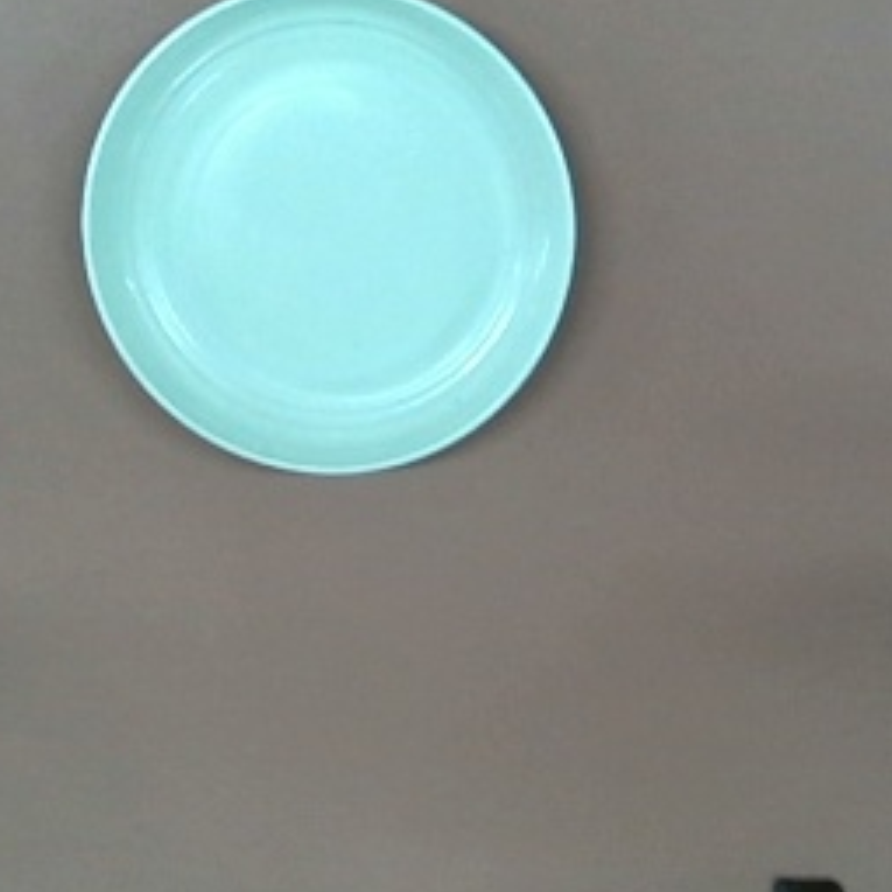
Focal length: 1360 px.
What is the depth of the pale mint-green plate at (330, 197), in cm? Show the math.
Real size ≈ 19.6 cm
Edge pixels: (85, 225), (571, 225)
Apparent size = 571 − 85 = 486 px
Depth = focal length × real size ÷ apparent size = 1360 × 19.6 ÷ 486 = 54.8 cm
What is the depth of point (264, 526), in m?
0.60
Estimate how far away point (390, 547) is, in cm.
60.2
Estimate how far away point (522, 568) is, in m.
0.60
